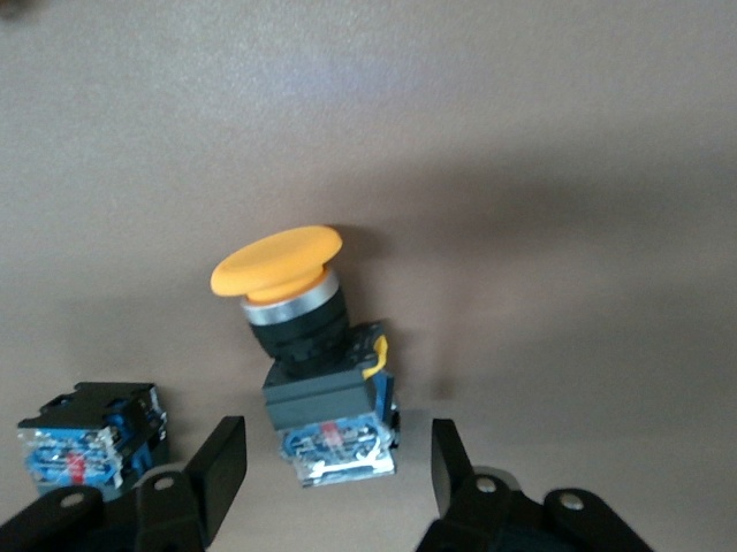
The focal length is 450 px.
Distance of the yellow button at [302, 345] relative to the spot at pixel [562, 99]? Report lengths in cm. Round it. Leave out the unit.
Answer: 10
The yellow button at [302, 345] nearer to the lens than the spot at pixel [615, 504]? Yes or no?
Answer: yes
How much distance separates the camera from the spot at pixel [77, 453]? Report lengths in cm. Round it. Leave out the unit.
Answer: 15
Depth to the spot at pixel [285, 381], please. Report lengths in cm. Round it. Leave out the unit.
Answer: 13
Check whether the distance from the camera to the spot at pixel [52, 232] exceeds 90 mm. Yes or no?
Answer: yes
